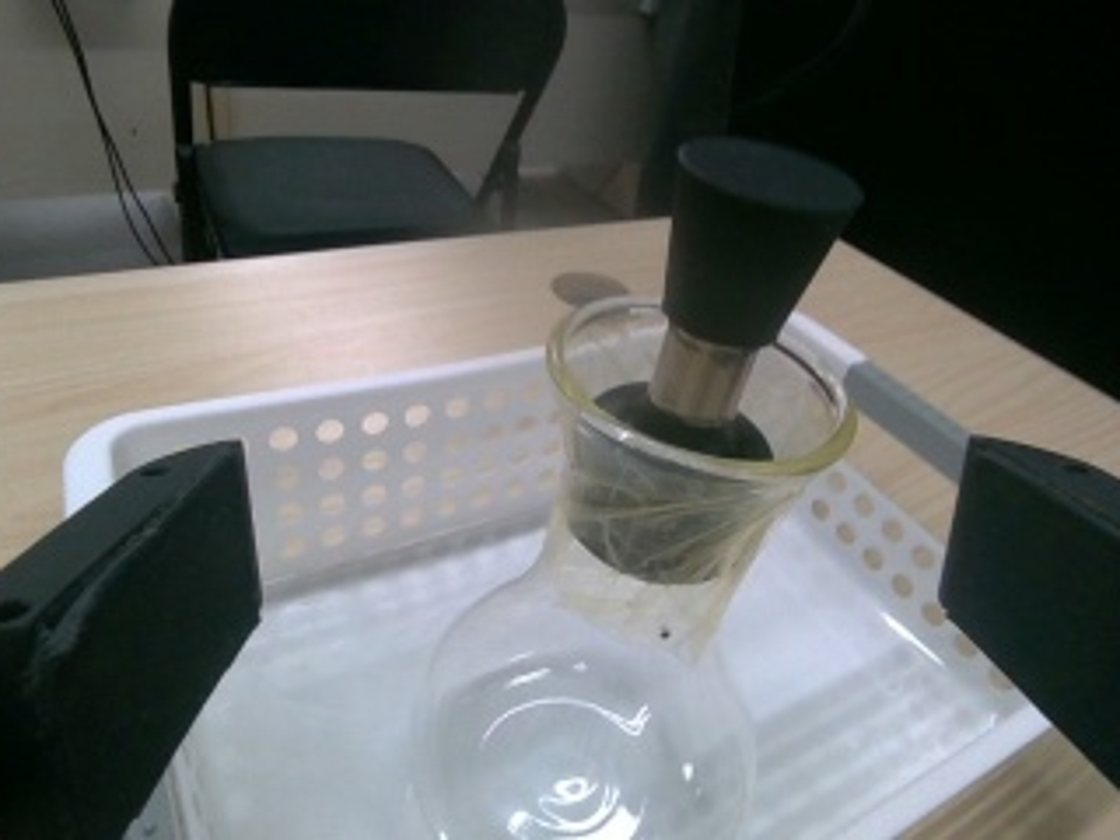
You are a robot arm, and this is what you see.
Determine the physical width of the tapered black rubber stopper.
Options: 32 millimetres | 21 millimetres
21 millimetres
The tapered black rubber stopper seen at <764, 201> from the flask seen at <603, 631>, distance?
Options: 41 millimetres | 87 millimetres
87 millimetres
how big is the tapered black rubber stopper lengthwise
Options: 17 millimetres | 9 millimetres | 55 millimetres | 30 millimetres
30 millimetres
